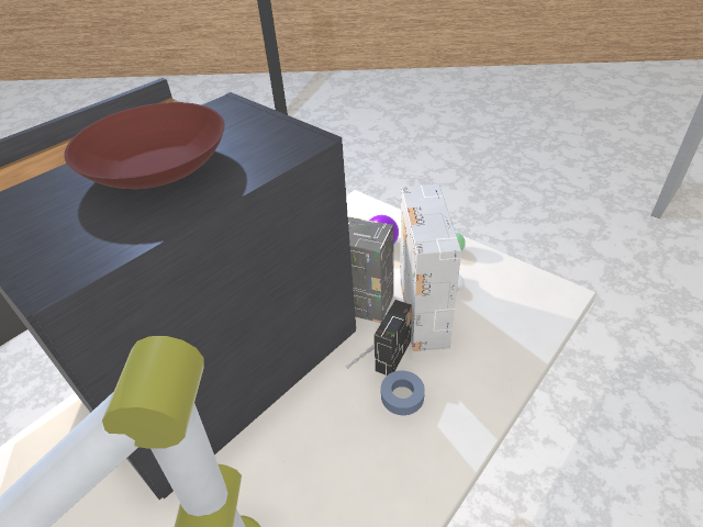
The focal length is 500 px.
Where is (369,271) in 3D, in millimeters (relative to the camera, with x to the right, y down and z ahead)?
(28, 13, 767)

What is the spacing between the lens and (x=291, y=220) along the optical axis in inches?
23.29

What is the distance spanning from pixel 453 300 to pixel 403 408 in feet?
0.55

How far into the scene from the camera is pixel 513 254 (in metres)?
2.03

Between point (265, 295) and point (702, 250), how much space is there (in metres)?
2.02

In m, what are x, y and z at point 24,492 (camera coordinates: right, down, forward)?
(-0.227, 0.159, 0.350)

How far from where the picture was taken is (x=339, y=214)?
65.8cm

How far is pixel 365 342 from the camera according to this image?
812 mm

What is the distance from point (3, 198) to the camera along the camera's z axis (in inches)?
21.35

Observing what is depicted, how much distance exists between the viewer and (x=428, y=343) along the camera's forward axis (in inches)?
30.69

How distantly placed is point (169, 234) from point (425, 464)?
1.421 ft

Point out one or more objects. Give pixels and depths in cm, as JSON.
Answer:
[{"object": "bowl", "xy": [146, 145], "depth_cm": 60.0}, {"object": "box", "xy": [392, 337], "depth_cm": 70.4}]

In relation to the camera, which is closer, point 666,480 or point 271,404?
point 271,404

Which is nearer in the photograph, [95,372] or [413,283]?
[95,372]

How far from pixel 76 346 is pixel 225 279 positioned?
0.16m

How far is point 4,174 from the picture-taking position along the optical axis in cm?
67.8

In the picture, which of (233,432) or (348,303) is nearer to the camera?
(233,432)

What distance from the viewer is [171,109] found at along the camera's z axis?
1.992 feet
